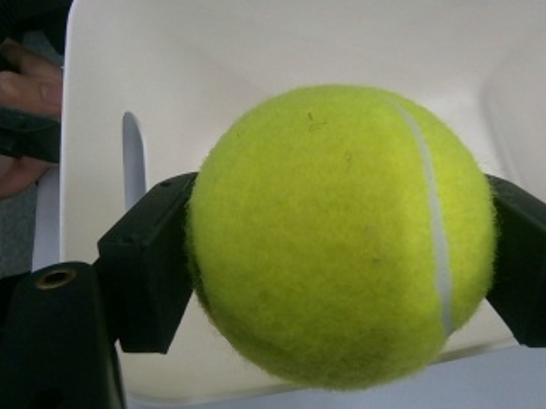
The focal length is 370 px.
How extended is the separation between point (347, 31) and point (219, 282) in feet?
0.66

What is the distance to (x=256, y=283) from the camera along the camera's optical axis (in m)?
0.07

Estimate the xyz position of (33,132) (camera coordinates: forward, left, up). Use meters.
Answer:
(0.151, 0.093, 0.028)

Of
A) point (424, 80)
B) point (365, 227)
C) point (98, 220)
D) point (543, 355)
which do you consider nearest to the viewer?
point (365, 227)

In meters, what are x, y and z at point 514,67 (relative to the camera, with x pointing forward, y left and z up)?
(0.244, -0.168, 0.096)

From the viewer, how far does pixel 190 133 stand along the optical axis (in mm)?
256

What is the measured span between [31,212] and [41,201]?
939mm

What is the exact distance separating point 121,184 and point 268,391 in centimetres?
10.5

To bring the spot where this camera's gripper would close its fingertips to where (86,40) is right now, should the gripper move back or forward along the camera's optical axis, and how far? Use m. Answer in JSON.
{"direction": "forward", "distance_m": 0.045}

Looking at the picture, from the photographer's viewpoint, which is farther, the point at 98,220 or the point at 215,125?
the point at 215,125

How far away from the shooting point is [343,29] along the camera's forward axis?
21.9 cm

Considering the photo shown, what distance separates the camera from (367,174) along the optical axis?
6.1cm

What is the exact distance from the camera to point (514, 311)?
75 millimetres

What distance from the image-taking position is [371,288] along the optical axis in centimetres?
6.1

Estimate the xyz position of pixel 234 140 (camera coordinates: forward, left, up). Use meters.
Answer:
(0.074, 0.007, 0.013)

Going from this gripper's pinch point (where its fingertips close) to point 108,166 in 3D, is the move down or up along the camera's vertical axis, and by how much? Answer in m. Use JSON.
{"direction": "up", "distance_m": 0.022}

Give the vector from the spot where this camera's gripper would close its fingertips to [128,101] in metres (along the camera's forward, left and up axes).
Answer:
(0.077, 0.088, 0.057)

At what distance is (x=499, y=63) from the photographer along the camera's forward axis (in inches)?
9.84

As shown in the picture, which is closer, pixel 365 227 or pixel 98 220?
pixel 365 227

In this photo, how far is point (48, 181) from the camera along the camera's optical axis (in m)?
0.31

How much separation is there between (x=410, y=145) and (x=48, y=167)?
0.31m

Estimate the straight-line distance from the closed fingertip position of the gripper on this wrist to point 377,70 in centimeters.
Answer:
18.2

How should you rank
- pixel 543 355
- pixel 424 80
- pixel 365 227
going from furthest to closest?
pixel 424 80
pixel 543 355
pixel 365 227

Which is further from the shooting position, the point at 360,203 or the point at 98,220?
the point at 98,220

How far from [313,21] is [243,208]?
0.594 ft

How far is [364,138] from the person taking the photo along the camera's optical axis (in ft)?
0.21

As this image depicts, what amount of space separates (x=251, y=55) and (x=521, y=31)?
0.17 metres
